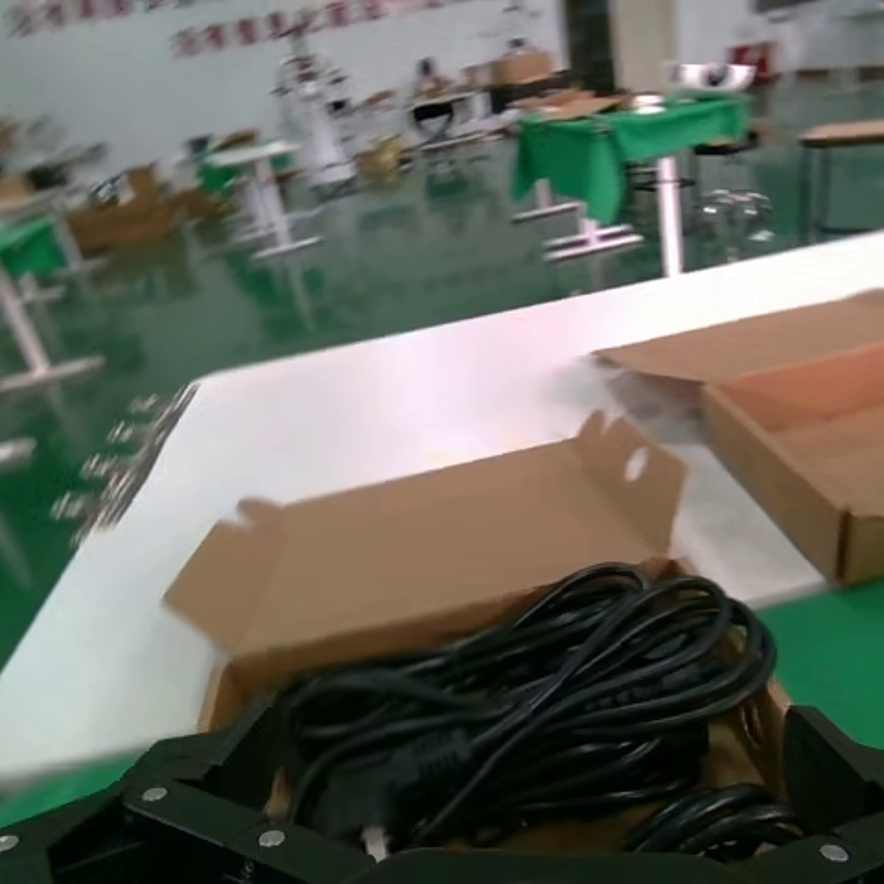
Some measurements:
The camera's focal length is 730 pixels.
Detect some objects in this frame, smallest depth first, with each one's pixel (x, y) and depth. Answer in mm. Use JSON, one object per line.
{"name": "black power cable", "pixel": [732, 824], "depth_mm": 249}
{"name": "black power cable", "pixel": [601, 695], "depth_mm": 294}
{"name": "open cardboard box", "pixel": [422, 560], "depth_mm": 446}
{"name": "green covered table", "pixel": [582, 161], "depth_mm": 2869}
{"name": "open cardboard box", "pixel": [577, 107], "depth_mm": 3197}
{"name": "open cardboard box", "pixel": [564, 96], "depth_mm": 3699}
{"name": "open cardboard box", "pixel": [523, 67], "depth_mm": 4415}
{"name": "green covered table", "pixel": [251, 172], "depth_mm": 5552}
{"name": "open cardboard box", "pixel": [148, 214], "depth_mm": 6219}
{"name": "white robot", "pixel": [310, 93], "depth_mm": 6327}

